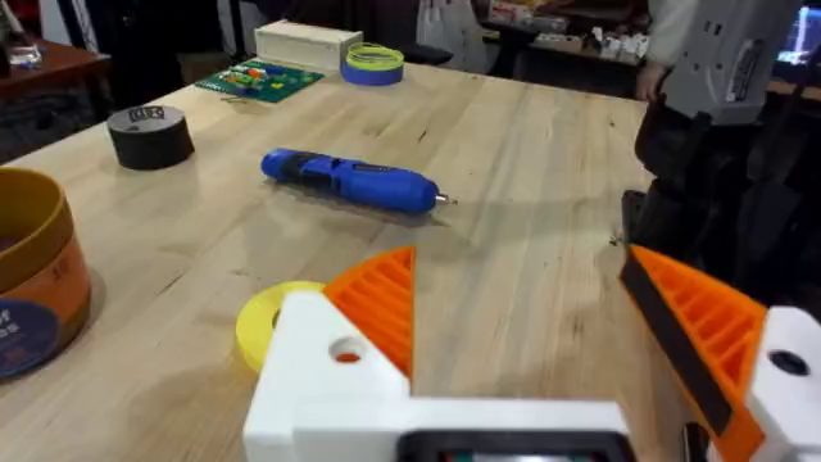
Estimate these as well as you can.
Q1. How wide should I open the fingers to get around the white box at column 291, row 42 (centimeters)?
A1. Approx. 8.0 centimeters

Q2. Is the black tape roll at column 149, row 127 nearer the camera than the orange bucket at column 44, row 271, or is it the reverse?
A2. The orange bucket

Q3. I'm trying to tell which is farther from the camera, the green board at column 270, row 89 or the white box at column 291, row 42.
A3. The white box

